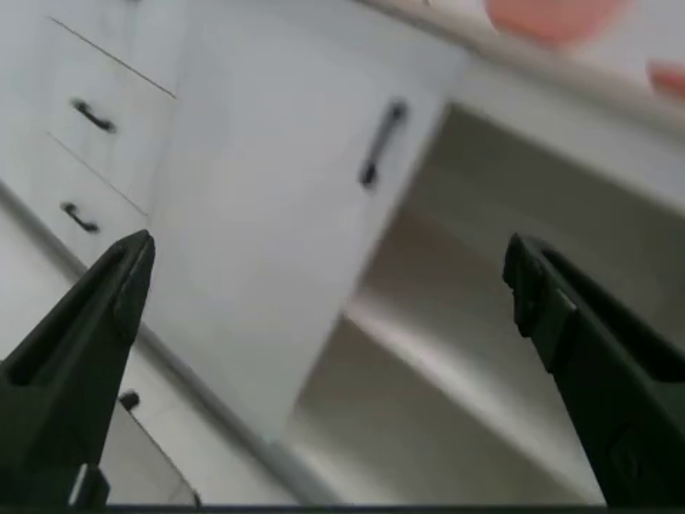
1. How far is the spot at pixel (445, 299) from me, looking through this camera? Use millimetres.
769 mm.
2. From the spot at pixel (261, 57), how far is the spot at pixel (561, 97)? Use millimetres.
364 mm.
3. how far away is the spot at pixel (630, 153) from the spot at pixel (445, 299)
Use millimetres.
385 mm.
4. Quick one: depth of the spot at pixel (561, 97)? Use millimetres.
445 mm.
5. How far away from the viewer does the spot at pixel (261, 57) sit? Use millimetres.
603 mm.
